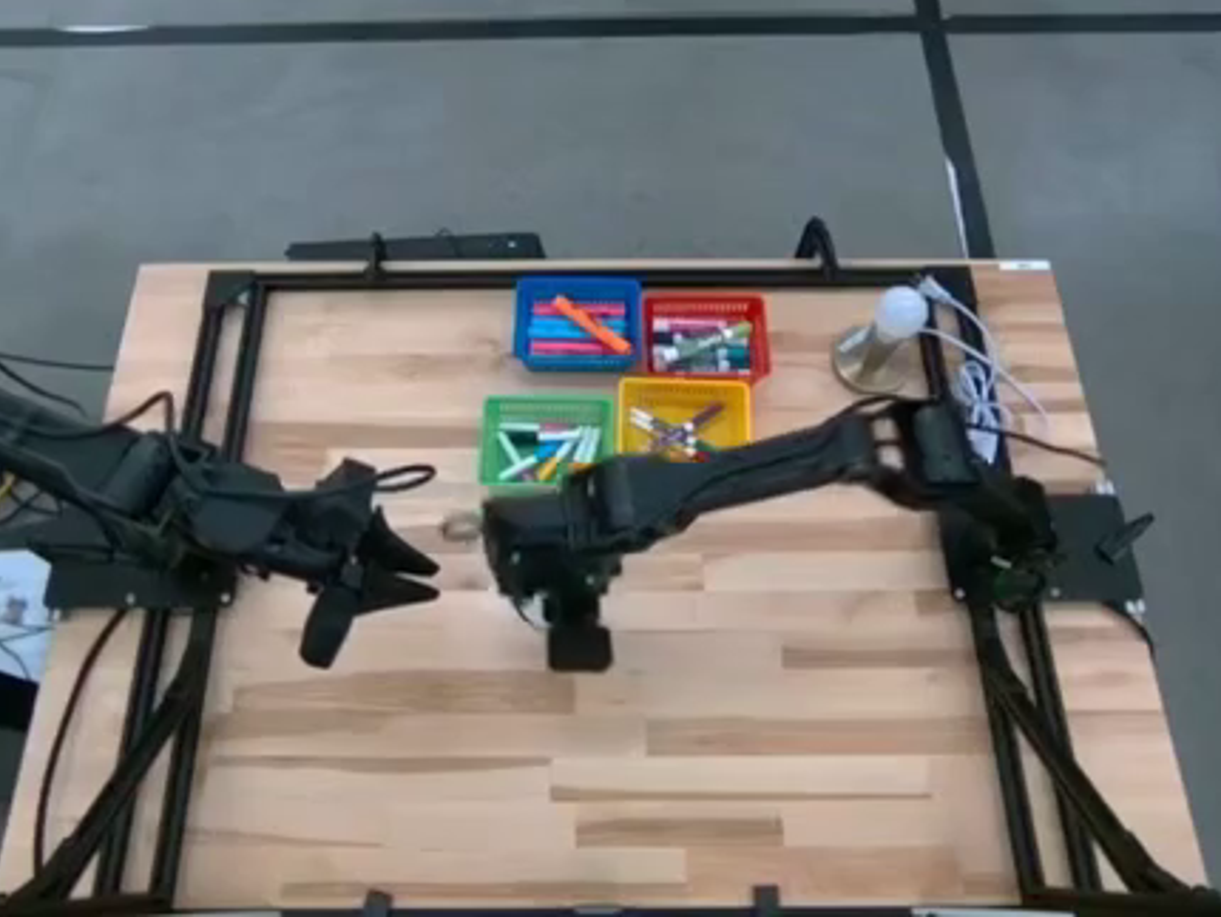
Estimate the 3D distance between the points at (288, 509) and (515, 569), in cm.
22.9
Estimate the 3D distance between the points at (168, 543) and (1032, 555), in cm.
86.0
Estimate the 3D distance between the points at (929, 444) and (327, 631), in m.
0.48
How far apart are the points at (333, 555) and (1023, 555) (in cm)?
66.5
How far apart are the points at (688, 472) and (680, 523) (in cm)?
4.7
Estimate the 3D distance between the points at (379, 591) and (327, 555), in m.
0.06
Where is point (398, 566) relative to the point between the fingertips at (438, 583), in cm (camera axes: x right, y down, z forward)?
-3.5, -1.4, 0.5
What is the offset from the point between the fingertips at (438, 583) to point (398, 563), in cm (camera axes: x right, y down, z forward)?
-3.5, -1.7, 0.3
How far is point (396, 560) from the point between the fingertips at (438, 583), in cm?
4.2
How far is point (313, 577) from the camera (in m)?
0.73
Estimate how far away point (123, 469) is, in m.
0.68
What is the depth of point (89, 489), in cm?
67.6
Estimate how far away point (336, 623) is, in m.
0.67
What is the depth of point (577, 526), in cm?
77.4
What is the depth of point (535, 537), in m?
0.78
